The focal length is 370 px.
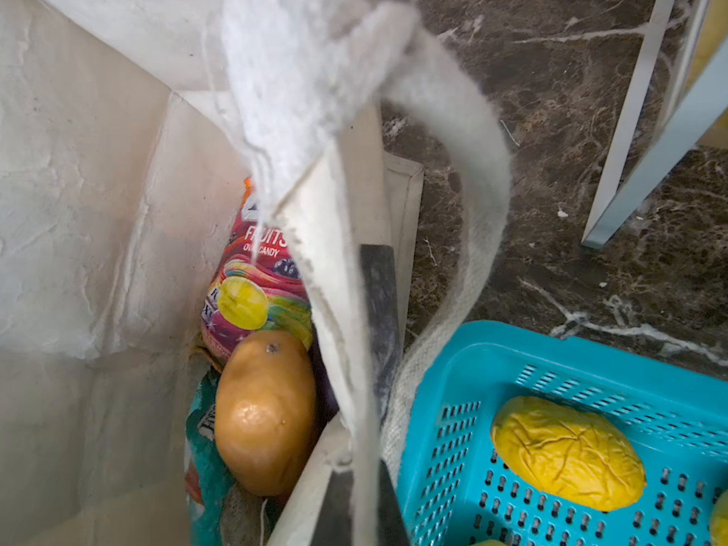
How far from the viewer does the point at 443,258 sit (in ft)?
1.03

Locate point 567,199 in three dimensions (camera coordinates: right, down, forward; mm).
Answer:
(160, -54, 292)

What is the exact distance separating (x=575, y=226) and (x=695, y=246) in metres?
0.07

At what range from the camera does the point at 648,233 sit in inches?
10.64

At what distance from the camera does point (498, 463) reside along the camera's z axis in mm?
274

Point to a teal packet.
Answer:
[204, 458]

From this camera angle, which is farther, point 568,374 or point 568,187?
point 568,187

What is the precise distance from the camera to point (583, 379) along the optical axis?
0.18 meters

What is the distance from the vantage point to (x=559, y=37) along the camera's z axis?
1.029 ft

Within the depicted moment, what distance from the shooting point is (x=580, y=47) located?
0.31m

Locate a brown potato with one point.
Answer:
[264, 410]

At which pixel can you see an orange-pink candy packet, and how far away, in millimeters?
[257,284], 241 millimeters

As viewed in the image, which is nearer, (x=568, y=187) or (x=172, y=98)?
(x=172, y=98)

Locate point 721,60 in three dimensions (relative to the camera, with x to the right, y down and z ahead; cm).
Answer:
(9.5, -5.3, 9.9)

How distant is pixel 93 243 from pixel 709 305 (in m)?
0.40

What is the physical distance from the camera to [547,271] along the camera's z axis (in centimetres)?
28.8

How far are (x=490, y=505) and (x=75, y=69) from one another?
0.36 meters

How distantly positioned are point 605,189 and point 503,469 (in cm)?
21.0

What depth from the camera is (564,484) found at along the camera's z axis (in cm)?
21.8

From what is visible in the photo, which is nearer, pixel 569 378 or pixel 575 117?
pixel 569 378
